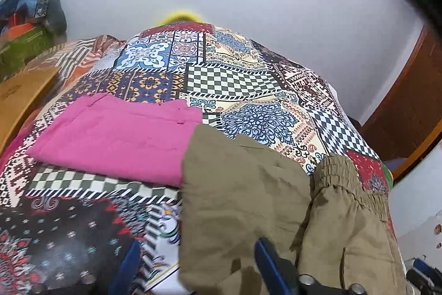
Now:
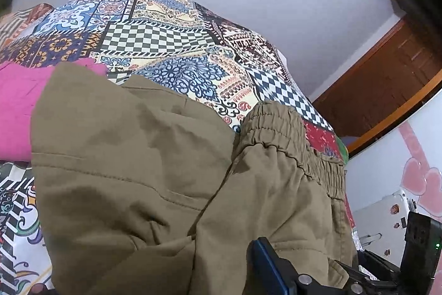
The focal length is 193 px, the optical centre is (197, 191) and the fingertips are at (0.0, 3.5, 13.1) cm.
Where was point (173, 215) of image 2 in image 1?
[279, 235]
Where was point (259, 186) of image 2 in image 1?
[333, 213]
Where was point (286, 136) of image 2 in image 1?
[346, 179]
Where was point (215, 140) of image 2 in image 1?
[300, 186]
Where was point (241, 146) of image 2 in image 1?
[318, 188]
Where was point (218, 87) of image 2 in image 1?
[293, 133]
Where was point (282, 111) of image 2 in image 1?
[342, 161]
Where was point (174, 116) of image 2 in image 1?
[276, 169]
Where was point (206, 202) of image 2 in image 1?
[298, 227]
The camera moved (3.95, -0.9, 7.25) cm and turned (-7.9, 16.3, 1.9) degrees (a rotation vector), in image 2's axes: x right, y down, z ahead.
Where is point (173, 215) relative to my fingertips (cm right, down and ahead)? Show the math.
In image 1: (279, 235)
Lens distortion: too large to triangulate
Depth by eye ≈ 11.5 cm
Right of the camera = (x - centre x) × depth / focal length = (173 - 197) × 11.5 / 193 = -1.4 cm
Down from the camera = (y - centre y) × depth / focal length = (215 - 191) × 11.5 / 193 = 1.4 cm
From the fingertips = (right, down, depth) - fingertips = (-1.4, 1.4, 11.5) - (0.0, 3.5, 13.1) = (-1.4, -2.1, -1.6) cm
Between the fingers? no
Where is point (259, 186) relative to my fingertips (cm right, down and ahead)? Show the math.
In image 1: (333, 213)
Lens distortion: too large to triangulate
Depth by eye ≈ 12.9 cm
Right of the camera = (x - centre x) × depth / focal length = (259 - 197) × 12.9 / 193 = 4.1 cm
Down from the camera = (y - centre y) × depth / focal length = (186 - 191) × 12.9 / 193 = -0.3 cm
From the fingertips = (right, down, depth) - fingertips = (4.1, -0.3, 12.9) - (0.0, 3.5, 13.1) = (4.1, -3.8, -0.2) cm
Between the fingers? no
